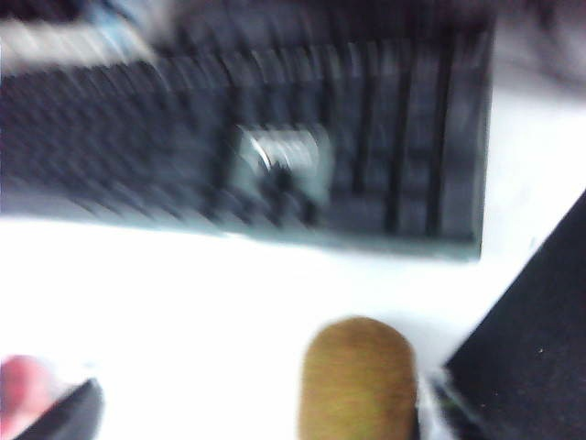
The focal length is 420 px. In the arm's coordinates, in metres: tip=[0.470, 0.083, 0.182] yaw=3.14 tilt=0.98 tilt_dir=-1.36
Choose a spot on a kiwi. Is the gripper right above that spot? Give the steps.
Kiwi: at (357, 378)
Spot straight below the gripper: (343, 389)
Offset right in the picture ~ 0.006 m
Offset up in the picture ~ 0.005 m
Picture right, in the arm's axes = (cos(yaw), sin(yaw)) = (cos(3.14), sin(3.14)) = (-1.000, 0.002)
Picture up, in the arm's axes = (-sin(yaw), cos(yaw)) = (-0.002, -1.000)
Move = offset right * picture right + offset up * picture up = 0.006 * (-1.000, 0.002) + 0.005 * (-0.002, -1.000) = (-0.006, -0.005) m
New position = tip + move = (0.470, 0.083) + (-0.006, -0.005) = (0.464, 0.078) m
Distance to move = sqrt((-0.006)**2 + (-0.005)**2) = 0.008 m
Lined up (within 0.02 m)? 0.008 < 0.02, so yes
